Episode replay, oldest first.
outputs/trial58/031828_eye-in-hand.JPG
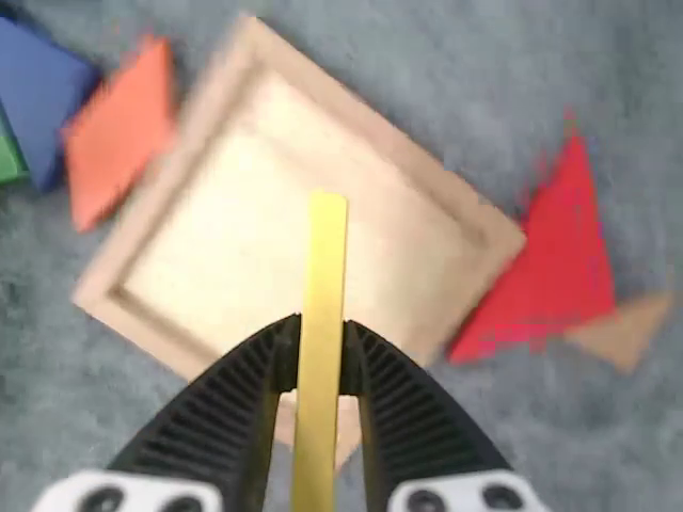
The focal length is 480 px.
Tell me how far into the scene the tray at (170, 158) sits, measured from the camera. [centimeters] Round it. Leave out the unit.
17
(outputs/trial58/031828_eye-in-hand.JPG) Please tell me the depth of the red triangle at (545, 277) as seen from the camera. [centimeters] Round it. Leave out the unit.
19
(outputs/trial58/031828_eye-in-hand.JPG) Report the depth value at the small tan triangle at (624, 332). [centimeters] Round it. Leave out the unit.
20
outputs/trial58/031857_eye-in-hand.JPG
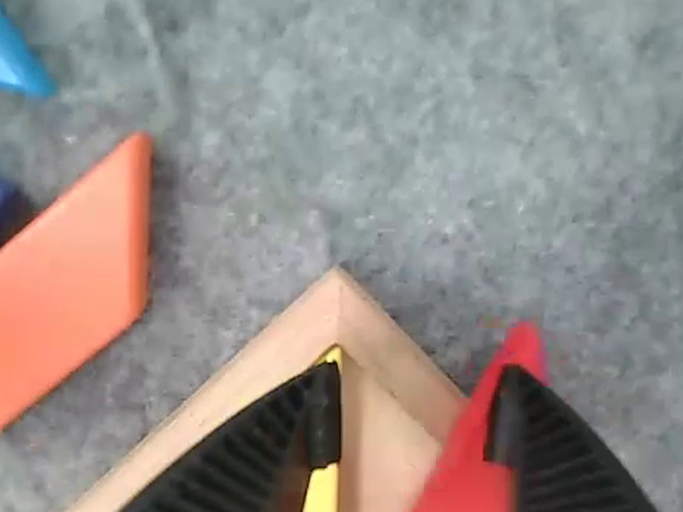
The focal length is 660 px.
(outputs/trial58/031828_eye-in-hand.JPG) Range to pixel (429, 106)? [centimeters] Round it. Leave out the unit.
18
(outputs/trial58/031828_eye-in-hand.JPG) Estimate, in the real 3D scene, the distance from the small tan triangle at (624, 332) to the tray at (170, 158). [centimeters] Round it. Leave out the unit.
19
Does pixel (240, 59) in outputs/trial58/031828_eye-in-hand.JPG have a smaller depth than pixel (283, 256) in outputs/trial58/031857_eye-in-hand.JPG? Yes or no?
no
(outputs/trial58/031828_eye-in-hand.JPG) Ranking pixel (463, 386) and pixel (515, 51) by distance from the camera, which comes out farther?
pixel (463, 386)
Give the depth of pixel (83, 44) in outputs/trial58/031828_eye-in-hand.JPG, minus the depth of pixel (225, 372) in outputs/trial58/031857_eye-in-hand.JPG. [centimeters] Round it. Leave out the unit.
3
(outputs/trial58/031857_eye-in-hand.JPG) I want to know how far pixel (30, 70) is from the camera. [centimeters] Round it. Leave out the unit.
12
